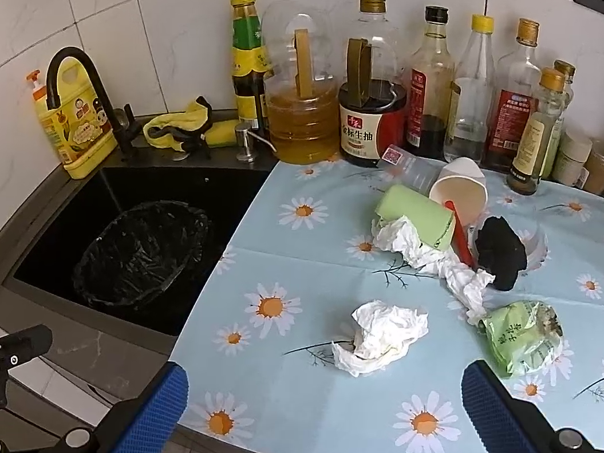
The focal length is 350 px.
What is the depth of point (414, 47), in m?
0.444
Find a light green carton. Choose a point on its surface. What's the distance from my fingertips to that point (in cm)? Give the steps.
Where the fingertips would meet: pixel (324, 366), depth ≈ 12.9 cm
Light green carton: pixel (418, 217), depth ≈ 37.4 cm
Forward = object depth - fingertip depth = 37.4 - 12.9 = 24.5 cm
Right of the fingertips ≈ 10.5 cm
Down from the fingertips ≈ -9.4 cm
Total distance = √(forward² + right² + down²) = √(24.5² + 10.5² + (-9.4)²) = 28.3 cm
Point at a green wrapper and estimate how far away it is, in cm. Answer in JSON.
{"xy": [521, 337], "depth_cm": 30.0}
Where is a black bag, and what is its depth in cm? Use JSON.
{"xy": [143, 251], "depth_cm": 63.4}
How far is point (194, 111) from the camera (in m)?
0.588
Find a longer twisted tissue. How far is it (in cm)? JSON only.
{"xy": [435, 257], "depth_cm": 37.5}
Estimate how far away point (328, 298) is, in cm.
37.4
